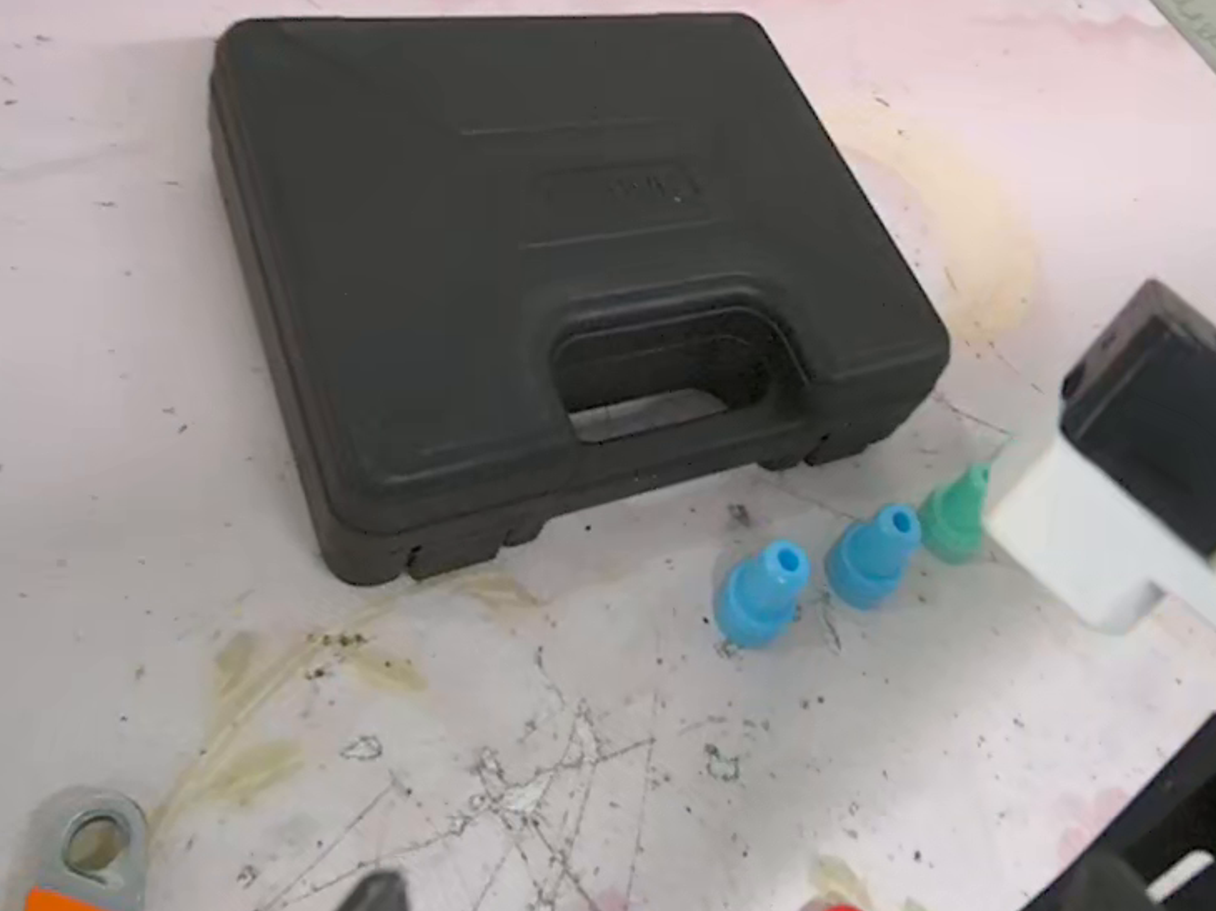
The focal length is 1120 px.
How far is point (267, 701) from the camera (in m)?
0.33
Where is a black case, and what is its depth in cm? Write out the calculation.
Position in the image: (548, 215)
Opposite edges: (513, 18), (647, 489)
Size in pixels = √((647 − 513)² + (489 − 18)²) = 490 px
Physical size ≈ 18.1 cm
Depth = focal length × physical size / size in pixels = 1120 × 18.1 / 490 = 41.4 cm
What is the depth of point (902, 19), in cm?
67.9
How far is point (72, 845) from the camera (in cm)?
28.2
